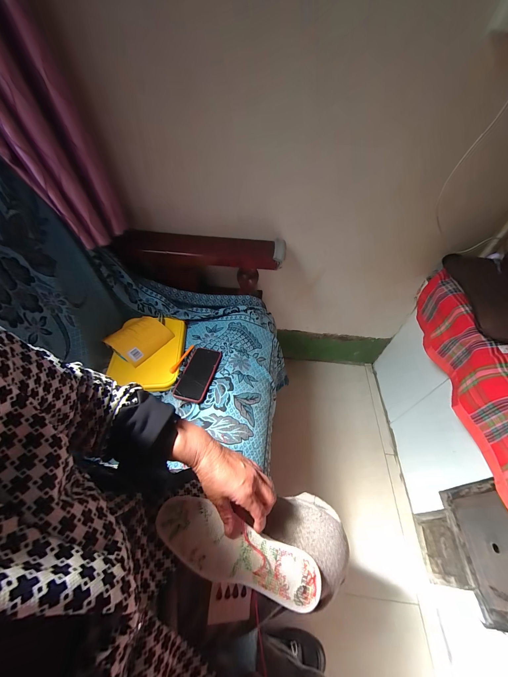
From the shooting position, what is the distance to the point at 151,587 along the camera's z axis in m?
0.284

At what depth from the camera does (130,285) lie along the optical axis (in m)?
0.731

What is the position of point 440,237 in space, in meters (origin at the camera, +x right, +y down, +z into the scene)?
(0.567, -0.308, 0.744)

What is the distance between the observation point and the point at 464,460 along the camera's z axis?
803 mm

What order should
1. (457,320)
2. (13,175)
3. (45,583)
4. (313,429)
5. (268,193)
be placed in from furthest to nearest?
(313,429), (268,193), (457,320), (13,175), (45,583)

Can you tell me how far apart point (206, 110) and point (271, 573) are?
2.484 ft

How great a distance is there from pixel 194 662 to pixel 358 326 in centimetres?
100.9

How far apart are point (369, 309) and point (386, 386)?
15.61 inches

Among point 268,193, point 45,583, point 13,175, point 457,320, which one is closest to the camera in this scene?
point 45,583

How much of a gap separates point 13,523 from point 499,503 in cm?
87.2

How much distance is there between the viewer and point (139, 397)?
0.337 meters

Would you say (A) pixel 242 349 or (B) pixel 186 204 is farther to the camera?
(B) pixel 186 204

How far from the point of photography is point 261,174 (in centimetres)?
73.2

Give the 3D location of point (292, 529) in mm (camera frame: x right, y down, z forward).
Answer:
(60, 295, 379)

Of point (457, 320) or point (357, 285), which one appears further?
point (357, 285)

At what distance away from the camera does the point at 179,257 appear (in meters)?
0.728

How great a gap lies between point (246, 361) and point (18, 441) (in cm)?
52.4

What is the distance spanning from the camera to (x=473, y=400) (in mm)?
590

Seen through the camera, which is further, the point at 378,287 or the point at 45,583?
the point at 378,287

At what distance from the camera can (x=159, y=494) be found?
14.59 inches

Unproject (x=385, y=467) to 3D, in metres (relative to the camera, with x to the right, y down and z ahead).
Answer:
(0.490, 0.479, 0.911)

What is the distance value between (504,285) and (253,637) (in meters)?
0.942

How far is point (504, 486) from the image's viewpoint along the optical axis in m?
0.509
